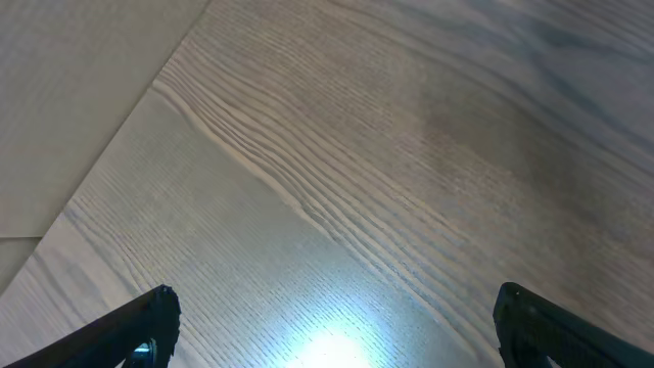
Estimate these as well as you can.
Input: Give an estimate of the distance between point (x=108, y=297) and point (x=141, y=200). Measure in meters. Round it. Tell me briefly.
Output: Approximately 0.12 meters.
Input: Give an estimate of the distance between point (x=95, y=187) and point (x=444, y=249). Measure in meters. Round it. Tell me briefly.
Output: Approximately 0.41 meters.
Input: Give an estimate of the distance between point (x=542, y=237) and point (x=318, y=138). Measure in meters. Round it. Tell me briefly.
Output: Approximately 0.22 meters.
Input: I'd like to know how much farther point (x=318, y=138) is than point (x=542, y=237) from where the camera is. Measure in meters. Round it. Tell me briefly.
Output: About 0.07 meters.
Input: Between point (x=571, y=20) and point (x=108, y=297), which is nearer the lens? Tell me briefly.
Output: Point (x=571, y=20) is closest.
Input: Please verify whether the lens is less than 0.1 meters from point (x=444, y=249).
Output: nope
